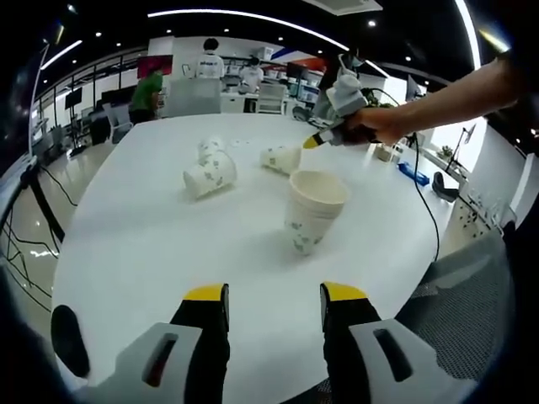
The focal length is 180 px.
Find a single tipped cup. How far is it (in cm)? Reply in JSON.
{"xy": [280, 159], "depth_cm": 41.9}
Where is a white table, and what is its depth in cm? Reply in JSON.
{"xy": [144, 244], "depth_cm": 21.7}
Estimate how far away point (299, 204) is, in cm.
19.9
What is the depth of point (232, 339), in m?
0.15
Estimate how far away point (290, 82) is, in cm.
357.1
